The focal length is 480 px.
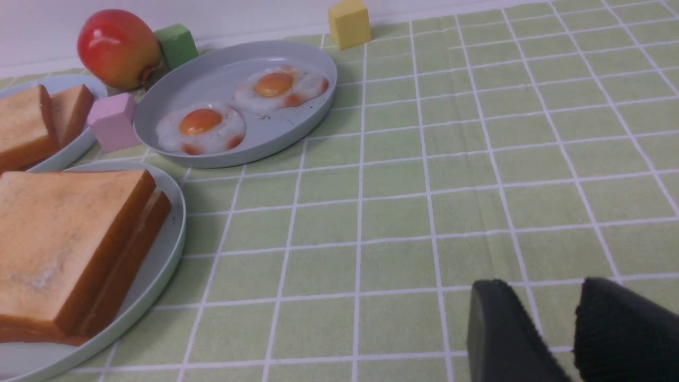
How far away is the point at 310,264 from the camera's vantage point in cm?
30.8

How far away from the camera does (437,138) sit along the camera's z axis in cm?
37.9

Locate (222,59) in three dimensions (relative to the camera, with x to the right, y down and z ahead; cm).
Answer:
(-13.2, -14.6, 50.1)

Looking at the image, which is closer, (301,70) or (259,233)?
(259,233)

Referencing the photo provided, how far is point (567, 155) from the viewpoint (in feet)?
1.119

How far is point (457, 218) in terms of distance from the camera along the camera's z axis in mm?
315

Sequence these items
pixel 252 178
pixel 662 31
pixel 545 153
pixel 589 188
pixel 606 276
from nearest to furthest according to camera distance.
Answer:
1. pixel 606 276
2. pixel 589 188
3. pixel 545 153
4. pixel 252 178
5. pixel 662 31

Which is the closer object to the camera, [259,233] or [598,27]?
[259,233]

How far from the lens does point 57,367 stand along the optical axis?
267 mm

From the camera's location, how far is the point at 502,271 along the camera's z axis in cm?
28.1

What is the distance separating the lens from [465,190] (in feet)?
1.091

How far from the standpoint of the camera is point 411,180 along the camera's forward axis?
34.8cm

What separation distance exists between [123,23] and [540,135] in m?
0.399

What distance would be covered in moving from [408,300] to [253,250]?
4.42 inches

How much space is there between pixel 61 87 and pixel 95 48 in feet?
0.306

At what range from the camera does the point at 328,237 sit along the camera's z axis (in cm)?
32.1

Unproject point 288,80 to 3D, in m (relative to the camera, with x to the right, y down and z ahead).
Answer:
(-0.058, -0.114, 0.461)

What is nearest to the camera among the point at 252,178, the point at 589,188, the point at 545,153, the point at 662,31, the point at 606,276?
the point at 606,276

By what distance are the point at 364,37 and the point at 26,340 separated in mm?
397

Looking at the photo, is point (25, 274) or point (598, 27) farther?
point (598, 27)

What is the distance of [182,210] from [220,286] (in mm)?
71

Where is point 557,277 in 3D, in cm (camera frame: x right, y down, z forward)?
(11.7, 4.4, 27.2)

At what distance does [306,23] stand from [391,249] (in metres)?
0.358
